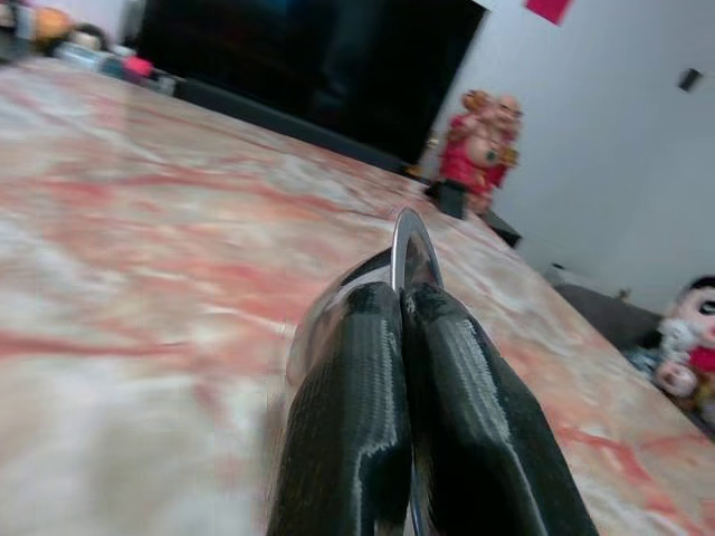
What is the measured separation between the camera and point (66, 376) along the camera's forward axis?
9.94 inches

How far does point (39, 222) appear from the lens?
362mm

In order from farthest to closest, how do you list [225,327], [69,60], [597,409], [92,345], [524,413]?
[69,60], [597,409], [225,327], [92,345], [524,413]

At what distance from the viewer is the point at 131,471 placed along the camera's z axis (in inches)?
8.72

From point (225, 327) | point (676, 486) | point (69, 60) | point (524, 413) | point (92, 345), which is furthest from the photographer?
point (69, 60)

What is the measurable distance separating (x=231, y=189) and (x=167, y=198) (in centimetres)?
10.2

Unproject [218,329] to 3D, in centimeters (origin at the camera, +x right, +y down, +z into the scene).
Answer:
(-10.7, 4.4, 33.5)

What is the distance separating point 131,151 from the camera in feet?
1.85

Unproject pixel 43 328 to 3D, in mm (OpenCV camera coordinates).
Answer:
(-194, 35, 274)

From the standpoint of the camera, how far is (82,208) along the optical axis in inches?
15.95

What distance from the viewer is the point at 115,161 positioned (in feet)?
1.71

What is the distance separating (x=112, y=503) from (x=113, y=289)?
0.549 ft

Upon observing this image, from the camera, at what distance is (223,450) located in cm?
25.1

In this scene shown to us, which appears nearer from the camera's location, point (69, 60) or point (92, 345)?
point (92, 345)

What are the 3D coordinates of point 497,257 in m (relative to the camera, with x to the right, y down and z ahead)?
(0.237, -0.023, 0.795)

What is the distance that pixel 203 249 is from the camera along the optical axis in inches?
16.78

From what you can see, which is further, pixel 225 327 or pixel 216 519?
pixel 225 327

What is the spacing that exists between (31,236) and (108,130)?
0.32 m

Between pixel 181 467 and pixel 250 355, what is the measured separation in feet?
0.33

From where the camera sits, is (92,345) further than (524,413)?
Yes

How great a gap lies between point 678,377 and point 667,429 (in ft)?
2.97

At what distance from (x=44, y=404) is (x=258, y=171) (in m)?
0.50

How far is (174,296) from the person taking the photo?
1.144ft
